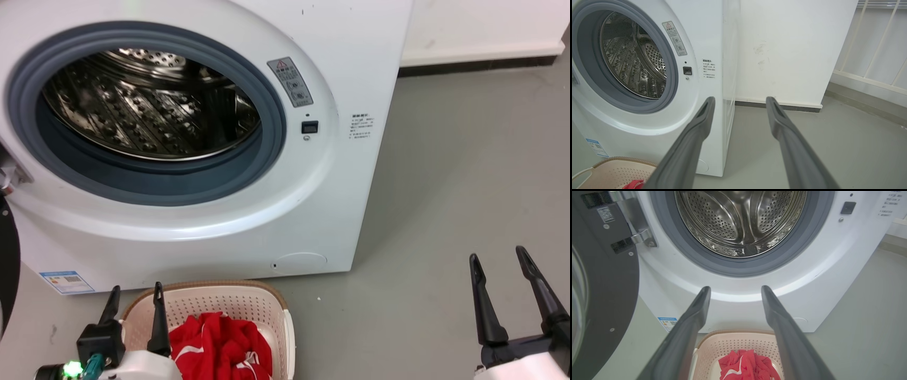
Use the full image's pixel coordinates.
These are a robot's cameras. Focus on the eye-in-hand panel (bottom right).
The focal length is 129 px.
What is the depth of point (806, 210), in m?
0.269
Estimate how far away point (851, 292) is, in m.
0.710
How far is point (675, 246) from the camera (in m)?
0.299
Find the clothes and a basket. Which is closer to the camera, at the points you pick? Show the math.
Clothes: pixel (747, 365), depth ≈ 34.8 cm
Basket: pixel (734, 346), depth ≈ 45.2 cm
Compare the depths: 34.8 < 45.2
Closer to the camera: clothes
